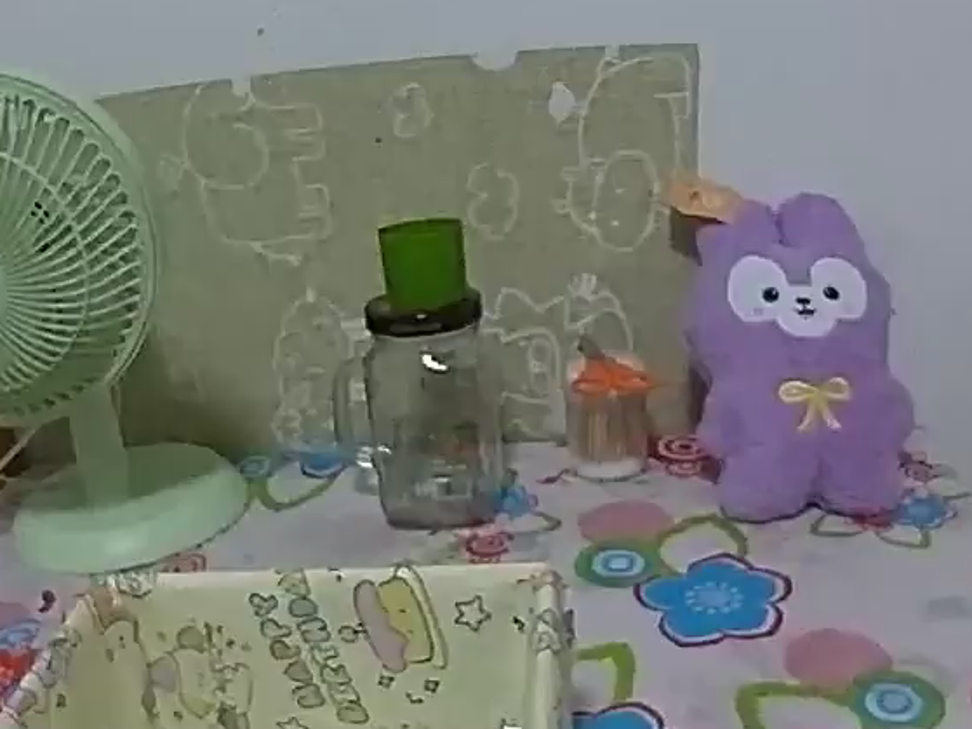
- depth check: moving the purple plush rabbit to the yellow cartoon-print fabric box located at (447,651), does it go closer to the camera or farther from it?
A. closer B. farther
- A
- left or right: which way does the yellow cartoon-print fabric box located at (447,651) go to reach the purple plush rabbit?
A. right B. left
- A
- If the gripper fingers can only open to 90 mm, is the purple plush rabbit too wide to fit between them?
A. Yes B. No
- A
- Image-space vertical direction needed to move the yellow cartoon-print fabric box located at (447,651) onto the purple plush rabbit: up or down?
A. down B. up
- B
